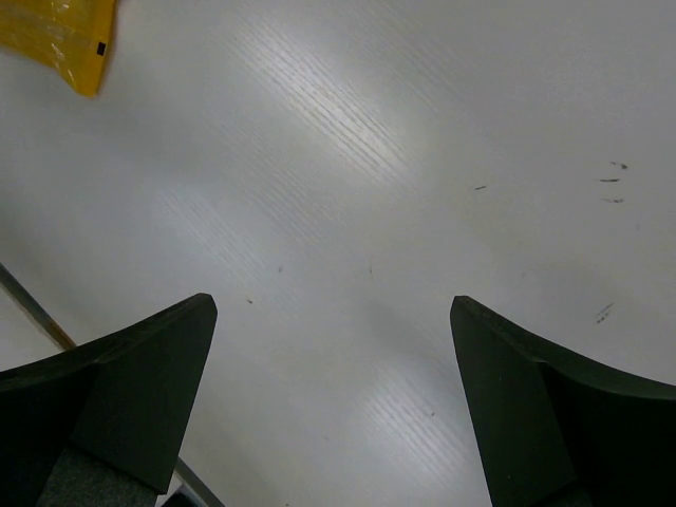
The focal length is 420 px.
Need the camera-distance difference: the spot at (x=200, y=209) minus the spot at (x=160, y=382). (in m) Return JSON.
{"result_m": 0.228}
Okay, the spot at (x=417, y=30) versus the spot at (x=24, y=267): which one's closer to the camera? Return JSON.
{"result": "spot at (x=417, y=30)"}
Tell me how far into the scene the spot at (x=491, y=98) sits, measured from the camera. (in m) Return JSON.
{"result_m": 0.277}
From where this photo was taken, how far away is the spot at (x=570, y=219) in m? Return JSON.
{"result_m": 0.273}
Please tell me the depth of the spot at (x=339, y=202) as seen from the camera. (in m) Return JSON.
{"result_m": 0.308}
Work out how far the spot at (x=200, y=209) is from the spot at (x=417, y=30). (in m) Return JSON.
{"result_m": 0.212}
